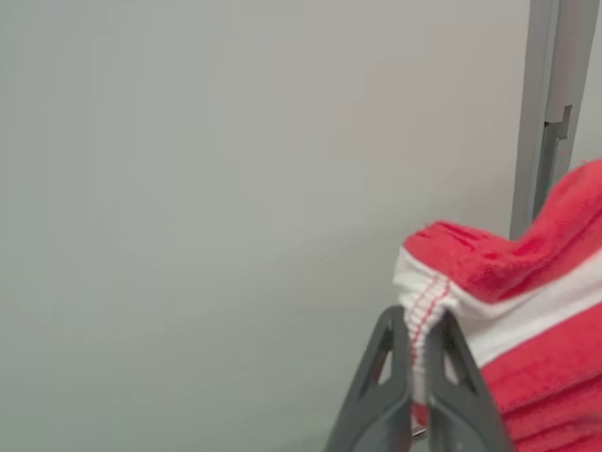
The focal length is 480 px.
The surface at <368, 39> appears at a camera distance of 33.4 cm.
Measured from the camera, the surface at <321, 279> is 44.4 cm away.
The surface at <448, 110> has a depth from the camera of 37.5 cm.
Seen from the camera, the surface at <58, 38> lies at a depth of 30.8 cm.
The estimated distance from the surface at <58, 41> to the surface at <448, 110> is 25.4 cm.
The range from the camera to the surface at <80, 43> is 31.1 cm.
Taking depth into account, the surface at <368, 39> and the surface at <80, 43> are 16.9 cm apart.
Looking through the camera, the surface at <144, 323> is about 43.1 cm away.
